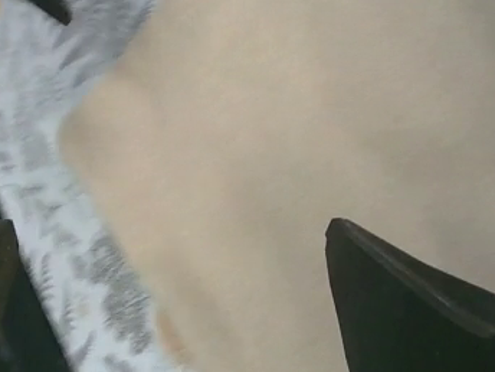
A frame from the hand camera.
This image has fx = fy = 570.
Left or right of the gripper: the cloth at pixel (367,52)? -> Should be right.
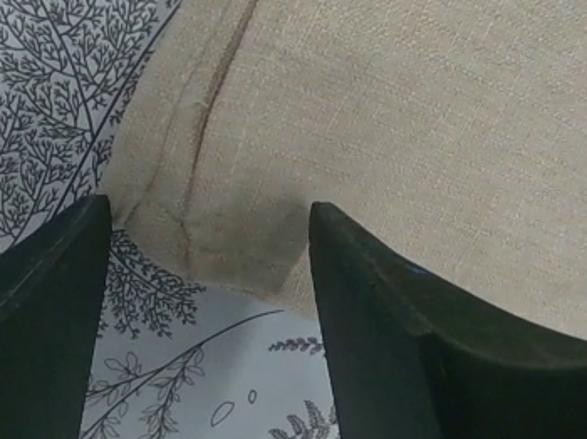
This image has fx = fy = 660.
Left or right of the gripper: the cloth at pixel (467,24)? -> Should be right.
